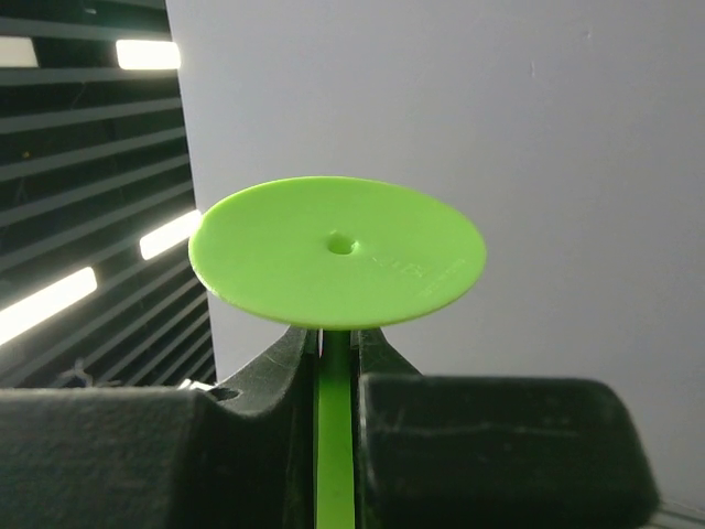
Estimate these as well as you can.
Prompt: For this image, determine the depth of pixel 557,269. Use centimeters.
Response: 50.3 centimeters

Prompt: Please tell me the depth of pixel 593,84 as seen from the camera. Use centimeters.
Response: 40.6 centimeters

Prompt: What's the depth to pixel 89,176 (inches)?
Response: 73.8 inches

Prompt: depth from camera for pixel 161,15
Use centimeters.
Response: 209.5 centimeters

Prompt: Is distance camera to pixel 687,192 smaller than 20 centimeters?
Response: no

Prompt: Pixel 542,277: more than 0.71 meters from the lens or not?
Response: no

